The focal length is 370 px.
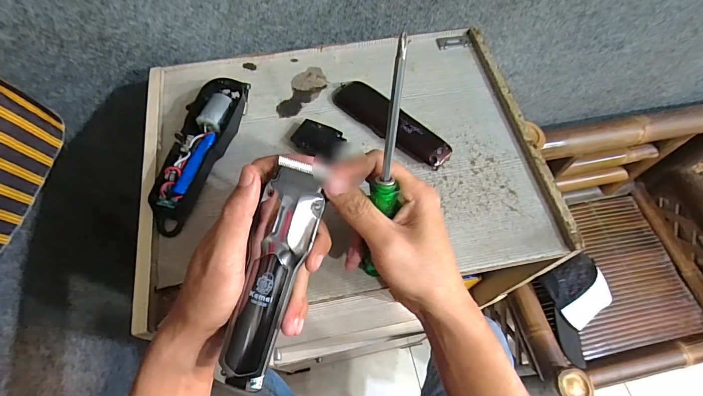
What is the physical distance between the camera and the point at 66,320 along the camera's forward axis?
572mm

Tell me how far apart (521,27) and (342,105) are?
0.325 metres

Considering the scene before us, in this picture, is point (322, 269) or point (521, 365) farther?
point (521, 365)

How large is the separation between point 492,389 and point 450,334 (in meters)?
0.055

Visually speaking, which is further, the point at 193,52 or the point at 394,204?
the point at 193,52

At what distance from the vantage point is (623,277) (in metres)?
0.945

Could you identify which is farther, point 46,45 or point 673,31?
point 673,31

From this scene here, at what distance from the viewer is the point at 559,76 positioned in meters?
0.660

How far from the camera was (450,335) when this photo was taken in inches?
11.23

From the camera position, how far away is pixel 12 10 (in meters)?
0.383

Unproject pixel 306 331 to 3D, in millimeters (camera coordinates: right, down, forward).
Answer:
(-70, 207, 574)

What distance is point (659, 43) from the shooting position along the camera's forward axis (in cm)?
64.1

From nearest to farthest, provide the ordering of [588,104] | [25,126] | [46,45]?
1. [25,126]
2. [46,45]
3. [588,104]

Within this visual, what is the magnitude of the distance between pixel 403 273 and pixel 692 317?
1.011m

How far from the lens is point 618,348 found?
0.868 m

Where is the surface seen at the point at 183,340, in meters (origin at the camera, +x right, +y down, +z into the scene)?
(-0.121, 0.102, 0.266)

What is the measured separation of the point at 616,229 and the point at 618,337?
0.284 m

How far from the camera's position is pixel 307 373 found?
3.637 feet

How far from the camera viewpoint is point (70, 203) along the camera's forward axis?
583 millimetres

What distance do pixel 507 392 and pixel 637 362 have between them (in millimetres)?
794

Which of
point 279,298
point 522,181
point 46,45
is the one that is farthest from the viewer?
point 46,45

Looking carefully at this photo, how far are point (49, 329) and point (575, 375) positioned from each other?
0.879 m

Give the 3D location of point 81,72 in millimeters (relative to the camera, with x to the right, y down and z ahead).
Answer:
(-335, -156, 459)
